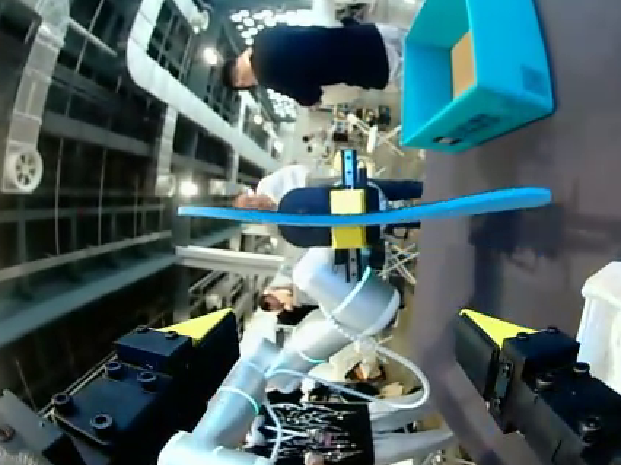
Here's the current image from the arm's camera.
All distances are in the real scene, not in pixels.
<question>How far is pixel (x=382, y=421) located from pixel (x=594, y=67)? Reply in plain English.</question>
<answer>In the real scene, pixel (x=382, y=421) and pixel (x=594, y=67) are separated by 5.7ft, point to point.</answer>
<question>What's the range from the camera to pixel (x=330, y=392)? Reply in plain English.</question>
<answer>Judging by eye, pixel (x=330, y=392) is 10.9ft from the camera.</answer>
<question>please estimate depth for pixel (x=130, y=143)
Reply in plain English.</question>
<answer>Pixel (x=130, y=143) appears at a camera distance of 14.2ft.</answer>
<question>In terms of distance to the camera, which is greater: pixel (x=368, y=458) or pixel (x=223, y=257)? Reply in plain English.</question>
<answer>Of pixel (x=368, y=458) and pixel (x=223, y=257), the camera is farther from pixel (x=223, y=257).</answer>
